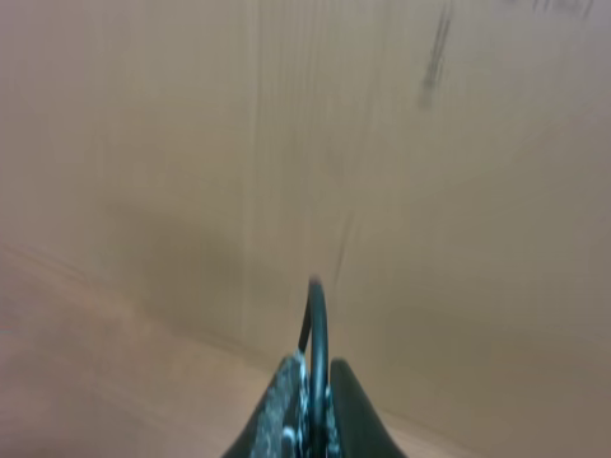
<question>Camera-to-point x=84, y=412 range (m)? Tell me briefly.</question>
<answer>About 0.648 meters from the camera.</answer>
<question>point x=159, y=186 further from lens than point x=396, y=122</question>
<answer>yes</answer>
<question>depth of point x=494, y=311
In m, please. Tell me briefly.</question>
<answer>Around 0.473 meters.</answer>
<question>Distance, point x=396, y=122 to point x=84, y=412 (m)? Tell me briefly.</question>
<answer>Just about 0.628 meters.</answer>
